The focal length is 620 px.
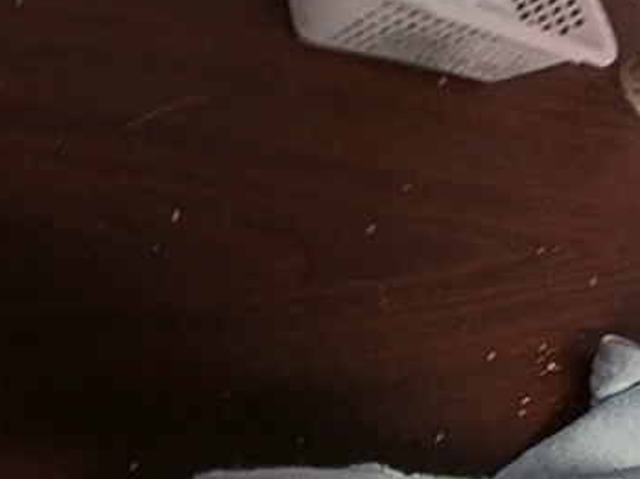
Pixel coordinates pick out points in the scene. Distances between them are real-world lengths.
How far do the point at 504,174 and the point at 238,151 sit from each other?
0.728 ft

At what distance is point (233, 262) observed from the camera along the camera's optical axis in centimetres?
32.0

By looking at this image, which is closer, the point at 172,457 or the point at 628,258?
the point at 172,457

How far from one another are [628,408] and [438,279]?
0.568ft

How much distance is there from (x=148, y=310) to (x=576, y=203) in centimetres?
37.6

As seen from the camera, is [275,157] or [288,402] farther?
[275,157]

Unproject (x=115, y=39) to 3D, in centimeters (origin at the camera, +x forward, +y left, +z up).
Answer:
(32.8, 11.7, 11.2)

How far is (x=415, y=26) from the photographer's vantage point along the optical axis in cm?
36.9

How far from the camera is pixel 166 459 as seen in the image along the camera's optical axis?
0.267 m

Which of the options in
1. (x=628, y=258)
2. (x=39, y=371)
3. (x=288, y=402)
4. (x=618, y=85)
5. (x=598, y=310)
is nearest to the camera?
(x=39, y=371)

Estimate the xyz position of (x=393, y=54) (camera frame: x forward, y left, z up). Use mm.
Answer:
(414, -50, 128)

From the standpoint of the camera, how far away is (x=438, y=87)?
0.457 meters

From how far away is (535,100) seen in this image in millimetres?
525

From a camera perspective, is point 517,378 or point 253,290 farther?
point 517,378

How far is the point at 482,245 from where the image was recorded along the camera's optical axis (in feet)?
1.380

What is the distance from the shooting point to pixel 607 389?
0.410 m

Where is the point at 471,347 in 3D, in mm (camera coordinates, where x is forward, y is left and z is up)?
(383, -96, -69)

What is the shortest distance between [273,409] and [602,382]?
255 mm

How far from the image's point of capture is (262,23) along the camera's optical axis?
1.277 feet

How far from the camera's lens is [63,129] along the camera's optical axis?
11.62 inches

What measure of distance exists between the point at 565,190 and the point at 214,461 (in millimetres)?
370

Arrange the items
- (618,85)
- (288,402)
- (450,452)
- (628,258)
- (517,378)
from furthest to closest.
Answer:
1. (618,85)
2. (628,258)
3. (517,378)
4. (450,452)
5. (288,402)

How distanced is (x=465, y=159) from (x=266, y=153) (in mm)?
164
